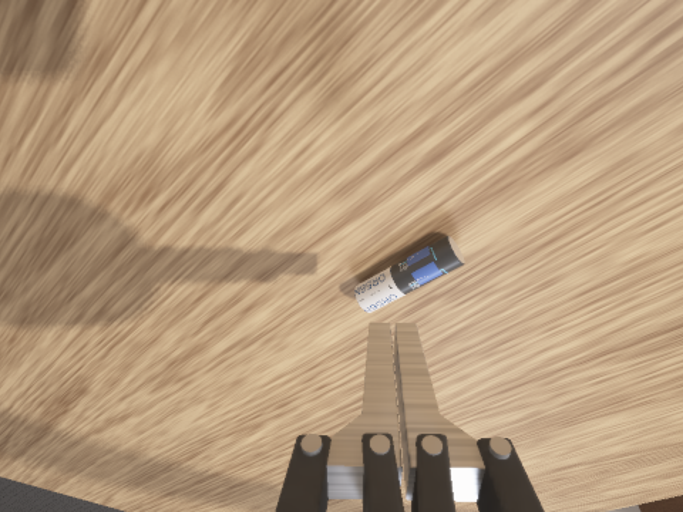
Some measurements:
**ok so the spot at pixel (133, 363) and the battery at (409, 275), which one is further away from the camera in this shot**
The spot at pixel (133, 363)

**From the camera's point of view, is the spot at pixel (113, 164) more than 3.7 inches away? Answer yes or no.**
Yes

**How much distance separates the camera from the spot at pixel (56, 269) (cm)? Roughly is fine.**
Roughly 19 centimetres

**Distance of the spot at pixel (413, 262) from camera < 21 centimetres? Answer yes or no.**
Yes

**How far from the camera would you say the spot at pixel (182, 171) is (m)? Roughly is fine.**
Roughly 0.15 metres

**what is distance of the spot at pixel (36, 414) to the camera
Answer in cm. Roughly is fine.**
Roughly 29 centimetres

